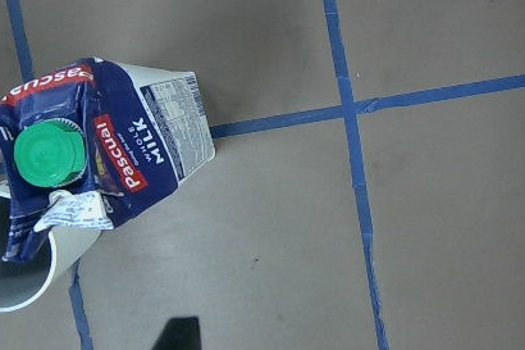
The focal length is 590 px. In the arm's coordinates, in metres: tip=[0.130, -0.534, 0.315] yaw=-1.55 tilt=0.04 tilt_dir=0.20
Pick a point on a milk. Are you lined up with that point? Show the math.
Milk: pixel (103, 142)
Going straight down, the gripper lands at: (354, 163)
Gap right in the picture ≈ -0.131 m
Gap up in the picture ≈ 0.038 m
Picture right, in the arm's axes = (cos(yaw), sin(yaw)) = (cos(-1.55), sin(-1.55)) = (0.021, -1.000)
Picture up, in the arm's axes = (-sin(yaw), cos(yaw)) = (1.000, 0.021)
Move = gap right * picture right + gap up * picture up = -0.131 * (0.021, -1.000) + 0.038 * (1.000, 0.021) = (0.035, 0.132) m
Goal = tip + move = (0.130, -0.534) + (0.035, 0.132) = (0.165, -0.402) m
Distance to move = sqrt(0.035^2 + 0.132^2) = 0.137 m
Lined up (within 0.02 m)? 0.137 >= 0.02, so no
